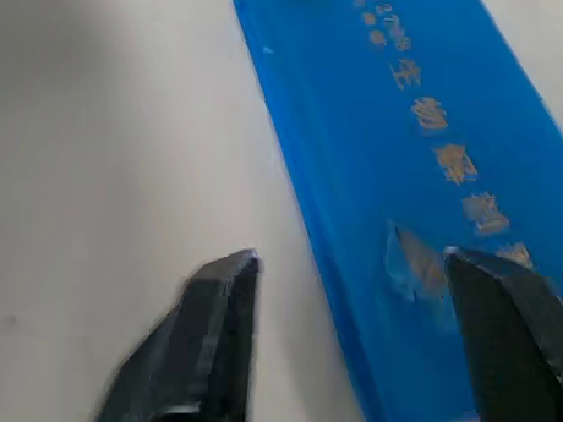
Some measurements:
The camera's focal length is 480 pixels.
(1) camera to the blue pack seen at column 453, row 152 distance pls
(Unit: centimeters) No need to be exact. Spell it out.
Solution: Fourteen centimetres
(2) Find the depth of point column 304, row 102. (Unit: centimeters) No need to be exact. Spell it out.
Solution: Fifteen centimetres
